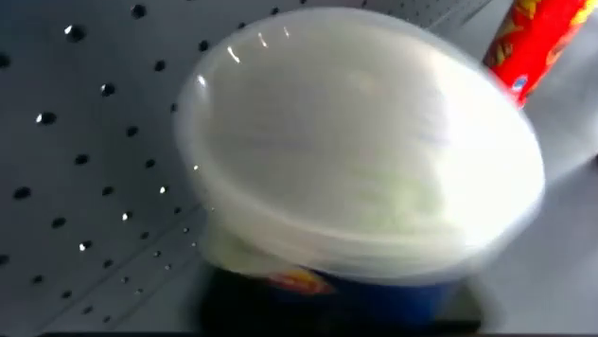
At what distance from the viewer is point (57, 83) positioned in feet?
0.459

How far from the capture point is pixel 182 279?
25.7cm

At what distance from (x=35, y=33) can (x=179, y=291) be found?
0.648 feet

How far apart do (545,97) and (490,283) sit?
0.293 m

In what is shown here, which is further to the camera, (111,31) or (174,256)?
(174,256)

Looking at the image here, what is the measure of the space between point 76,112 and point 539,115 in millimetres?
469

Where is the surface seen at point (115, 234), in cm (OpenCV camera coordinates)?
(-12.0, 4.3, 20.5)

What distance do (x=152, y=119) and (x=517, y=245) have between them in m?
0.304

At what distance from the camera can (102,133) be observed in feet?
0.546

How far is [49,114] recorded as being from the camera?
144 millimetres

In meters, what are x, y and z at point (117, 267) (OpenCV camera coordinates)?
(-0.127, 0.069, 0.219)

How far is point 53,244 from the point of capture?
0.177 m

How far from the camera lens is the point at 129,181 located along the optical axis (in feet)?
0.635

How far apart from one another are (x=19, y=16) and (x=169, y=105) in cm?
7.6

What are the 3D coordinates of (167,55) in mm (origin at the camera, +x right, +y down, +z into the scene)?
(-71, -61, 171)

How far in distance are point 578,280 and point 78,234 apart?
363 mm

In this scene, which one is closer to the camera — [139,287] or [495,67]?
[139,287]

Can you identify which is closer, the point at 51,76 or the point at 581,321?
the point at 51,76

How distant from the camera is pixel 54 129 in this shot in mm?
148

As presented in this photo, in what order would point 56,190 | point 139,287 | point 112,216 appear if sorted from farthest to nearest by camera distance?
1. point 139,287
2. point 112,216
3. point 56,190

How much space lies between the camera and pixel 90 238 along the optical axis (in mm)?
192

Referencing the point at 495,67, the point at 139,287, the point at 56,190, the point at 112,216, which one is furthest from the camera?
the point at 495,67

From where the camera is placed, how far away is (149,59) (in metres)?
0.165
